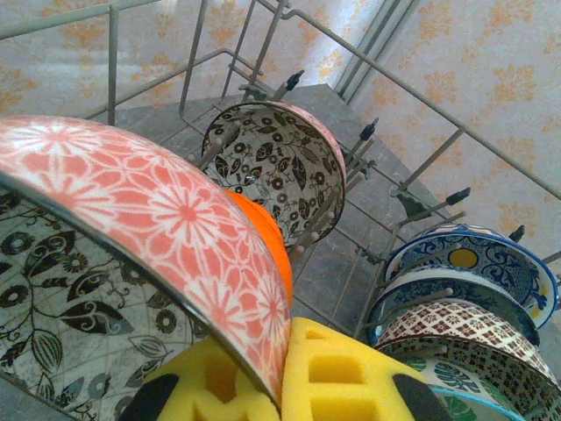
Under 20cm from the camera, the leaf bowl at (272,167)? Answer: No
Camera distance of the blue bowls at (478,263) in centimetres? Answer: Estimated at 27.5cm.
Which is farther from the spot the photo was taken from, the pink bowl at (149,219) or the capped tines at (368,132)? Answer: The more distant is the capped tines.
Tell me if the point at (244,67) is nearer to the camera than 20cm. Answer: No
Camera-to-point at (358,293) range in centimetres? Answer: About 34.5cm.
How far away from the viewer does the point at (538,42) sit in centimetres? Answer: Roughly 41.3cm from the viewpoint.
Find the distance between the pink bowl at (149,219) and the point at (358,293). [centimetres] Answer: Around 31.5cm, point to point.
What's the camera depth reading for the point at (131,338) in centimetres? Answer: Estimated at 13.5cm.
